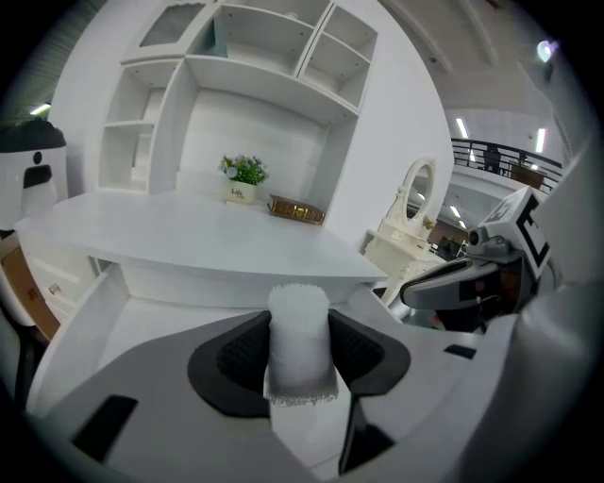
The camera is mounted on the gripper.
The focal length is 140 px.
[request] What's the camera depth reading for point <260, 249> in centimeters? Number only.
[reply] 26.9
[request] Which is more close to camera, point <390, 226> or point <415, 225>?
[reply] point <390, 226>
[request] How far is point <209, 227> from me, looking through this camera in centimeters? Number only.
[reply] 28.5
